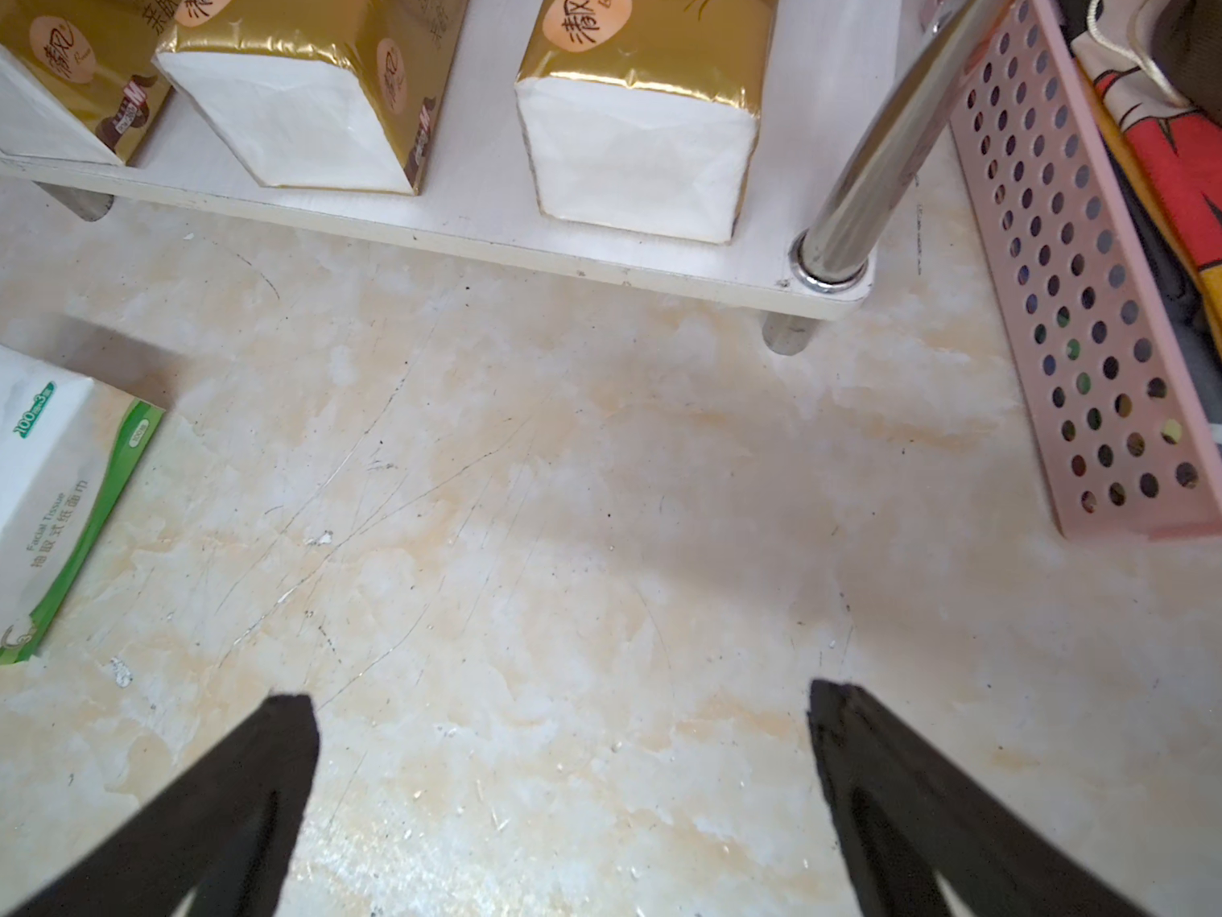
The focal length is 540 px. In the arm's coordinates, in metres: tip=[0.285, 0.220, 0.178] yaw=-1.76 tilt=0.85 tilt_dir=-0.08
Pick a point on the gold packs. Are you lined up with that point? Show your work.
Gold packs: at (634, 76)
Going straight down, the gripper lands at: (603, 690)
Error right in the picture ~ 0.020 m
Error up in the picture ~ 0.177 m
Picture right, in the arm's axes = (cos(yaw), sin(yaw)) = (cos(-1.76), sin(-1.76)) = (-0.188, -0.982)
Picture up, in the arm's axes = (-sin(yaw), cos(yaw)) = (0.982, -0.188)
Move = error right * picture right + error up * picture up = 0.020 * (-0.188, -0.982) + 0.177 * (0.982, -0.188) = (0.170, -0.053) m
New position = tip + move = (0.285, 0.220) + (0.170, -0.053) = (0.455, 0.167) m
Distance to move = sqrt(0.170**2 + (-0.053)**2) = 0.178 m
Lined up (within 0.02 m)? 0.178 >= 0.02, so no
